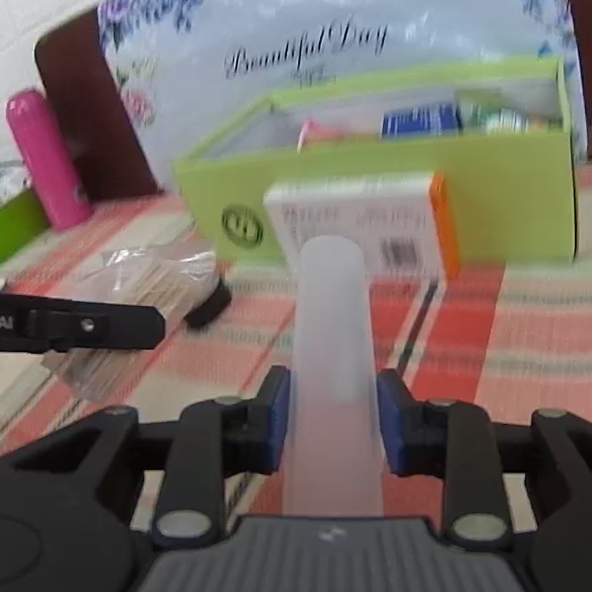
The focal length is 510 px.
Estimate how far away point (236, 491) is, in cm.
21.0
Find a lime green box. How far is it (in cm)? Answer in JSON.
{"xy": [508, 183], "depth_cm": 26.6}
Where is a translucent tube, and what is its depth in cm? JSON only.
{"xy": [335, 446], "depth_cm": 11.3}
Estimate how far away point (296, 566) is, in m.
0.050
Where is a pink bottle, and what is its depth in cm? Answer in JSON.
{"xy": [33, 125], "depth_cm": 55.0}
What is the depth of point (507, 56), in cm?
37.0
